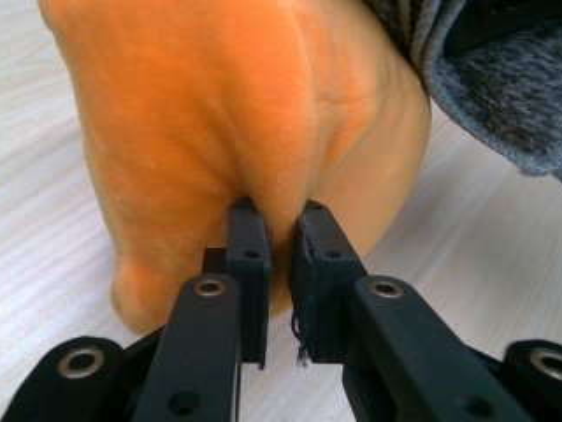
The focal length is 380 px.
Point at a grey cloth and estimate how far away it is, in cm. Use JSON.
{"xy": [522, 88], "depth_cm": 11.3}
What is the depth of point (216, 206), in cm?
10.1
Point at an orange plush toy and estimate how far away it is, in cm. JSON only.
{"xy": [252, 99], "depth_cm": 8.3}
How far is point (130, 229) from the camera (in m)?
0.107
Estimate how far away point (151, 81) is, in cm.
8.6
